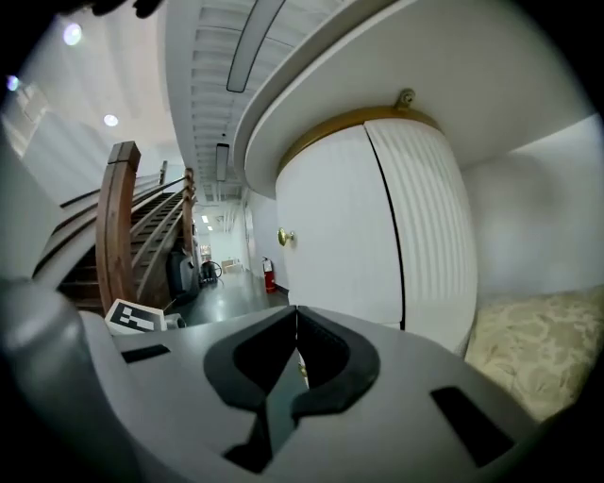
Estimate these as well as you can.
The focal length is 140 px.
[INFO] the top knob located at (285, 237) camera depth (cm): 20
[INFO] point (368, 226) depth (cm): 14
[INFO] point (236, 271) z-depth (cm): 344
[INFO] point (206, 224) depth (from camera) (cm): 355
[INFO] est. distance the top knob located at (285, 237) to point (340, 115) (cm): 18
